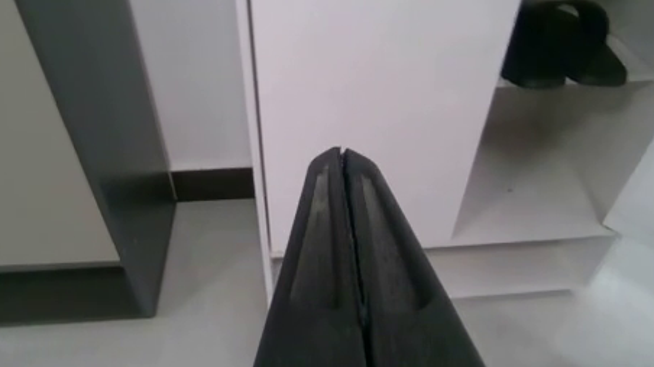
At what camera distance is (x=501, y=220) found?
66.6 centimetres

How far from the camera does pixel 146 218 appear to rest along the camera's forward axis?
66.6 cm

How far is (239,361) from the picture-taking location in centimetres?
64.5

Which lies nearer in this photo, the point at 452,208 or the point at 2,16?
the point at 2,16

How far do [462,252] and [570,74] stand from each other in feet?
1.010

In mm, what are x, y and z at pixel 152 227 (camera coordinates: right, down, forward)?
(-257, 65, 698)

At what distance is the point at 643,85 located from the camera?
0.583m

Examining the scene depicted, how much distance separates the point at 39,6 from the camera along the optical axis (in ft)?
1.267

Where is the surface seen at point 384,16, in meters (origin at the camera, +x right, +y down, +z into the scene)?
(0.047, -0.141, 0.410)

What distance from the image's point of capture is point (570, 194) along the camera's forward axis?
702mm

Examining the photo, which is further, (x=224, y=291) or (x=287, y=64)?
(x=224, y=291)

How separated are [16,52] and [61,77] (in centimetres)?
4.1

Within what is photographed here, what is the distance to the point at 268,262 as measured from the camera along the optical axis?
23.96 inches

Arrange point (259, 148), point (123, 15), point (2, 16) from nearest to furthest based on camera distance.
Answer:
point (2, 16) → point (259, 148) → point (123, 15)

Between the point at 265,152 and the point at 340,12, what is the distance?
160mm

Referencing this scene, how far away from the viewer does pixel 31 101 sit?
1.379ft

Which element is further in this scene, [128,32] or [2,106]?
[128,32]

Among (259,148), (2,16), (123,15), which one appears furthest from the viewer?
(123,15)

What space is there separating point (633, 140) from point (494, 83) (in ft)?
0.813

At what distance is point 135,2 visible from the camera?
0.627 meters

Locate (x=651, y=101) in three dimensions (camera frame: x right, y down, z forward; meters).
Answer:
(0.369, -0.093, 0.567)

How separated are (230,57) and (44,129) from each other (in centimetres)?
31.3

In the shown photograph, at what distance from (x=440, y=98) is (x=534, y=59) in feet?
0.505
